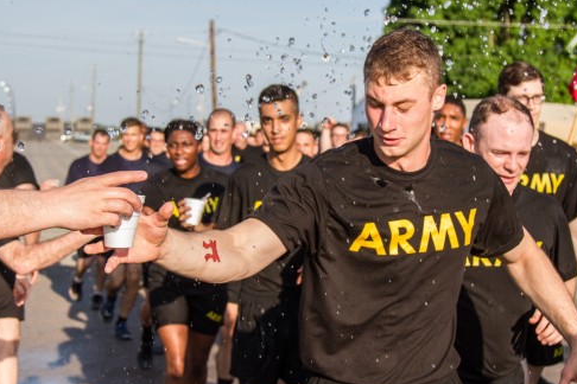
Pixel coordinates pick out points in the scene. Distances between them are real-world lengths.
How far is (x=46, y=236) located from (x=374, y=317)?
1599cm

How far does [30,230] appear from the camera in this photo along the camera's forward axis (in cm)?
266

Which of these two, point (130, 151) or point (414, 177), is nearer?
point (414, 177)

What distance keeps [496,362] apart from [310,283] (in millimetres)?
1823

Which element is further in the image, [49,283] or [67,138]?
[49,283]

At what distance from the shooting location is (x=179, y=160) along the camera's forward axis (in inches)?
292

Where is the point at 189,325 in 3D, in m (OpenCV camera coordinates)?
(-0.77, 1.04, 6.99)

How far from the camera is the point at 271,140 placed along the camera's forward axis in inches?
253

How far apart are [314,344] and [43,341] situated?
6.80 metres

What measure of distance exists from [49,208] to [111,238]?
20 cm

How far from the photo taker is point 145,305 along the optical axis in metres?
8.99

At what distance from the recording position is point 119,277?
10.9m

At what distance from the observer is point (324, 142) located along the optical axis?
14388 mm

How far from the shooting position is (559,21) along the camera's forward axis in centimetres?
2878

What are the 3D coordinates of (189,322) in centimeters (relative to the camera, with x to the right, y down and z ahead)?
(-77, 102, 699)

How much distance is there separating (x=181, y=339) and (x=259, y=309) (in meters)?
1.03

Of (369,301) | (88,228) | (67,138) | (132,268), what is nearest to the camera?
(88,228)

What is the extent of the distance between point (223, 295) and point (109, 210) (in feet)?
14.8

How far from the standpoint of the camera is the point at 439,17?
30120 mm

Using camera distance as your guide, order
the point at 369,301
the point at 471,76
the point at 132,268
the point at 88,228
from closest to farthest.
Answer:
the point at 88,228
the point at 369,301
the point at 132,268
the point at 471,76

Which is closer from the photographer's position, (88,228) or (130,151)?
(88,228)

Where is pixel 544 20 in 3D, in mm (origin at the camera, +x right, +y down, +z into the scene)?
(8321, -5579, 28905)

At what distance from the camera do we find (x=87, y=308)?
11873mm
